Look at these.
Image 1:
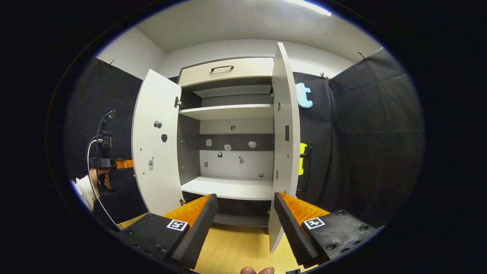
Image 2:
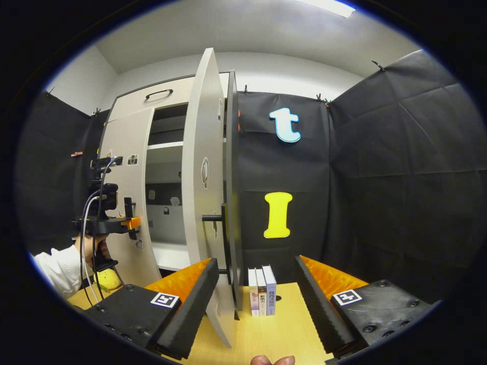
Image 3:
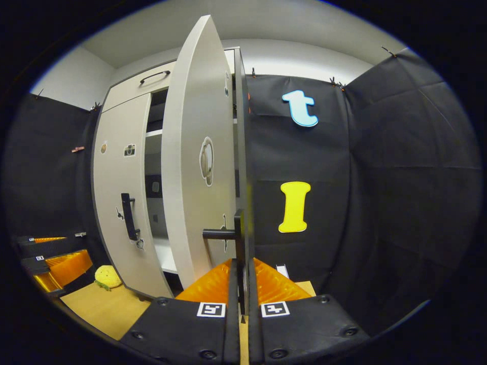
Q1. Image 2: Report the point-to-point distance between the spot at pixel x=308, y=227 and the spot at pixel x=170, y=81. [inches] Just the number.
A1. 20.8

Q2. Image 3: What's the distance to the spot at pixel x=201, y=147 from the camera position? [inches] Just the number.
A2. 2.5

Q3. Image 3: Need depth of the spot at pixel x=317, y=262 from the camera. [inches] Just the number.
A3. 15.5

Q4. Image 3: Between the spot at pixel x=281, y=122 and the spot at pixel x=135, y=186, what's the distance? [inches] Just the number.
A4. 14.3

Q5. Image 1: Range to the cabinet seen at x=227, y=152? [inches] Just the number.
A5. 14.7

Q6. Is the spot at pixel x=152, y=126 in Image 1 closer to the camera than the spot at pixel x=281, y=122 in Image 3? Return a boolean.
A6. true

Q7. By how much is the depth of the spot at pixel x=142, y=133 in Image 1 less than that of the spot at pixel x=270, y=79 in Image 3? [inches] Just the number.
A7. 8.9

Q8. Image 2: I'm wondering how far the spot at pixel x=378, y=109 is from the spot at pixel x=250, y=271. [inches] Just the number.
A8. 19.3

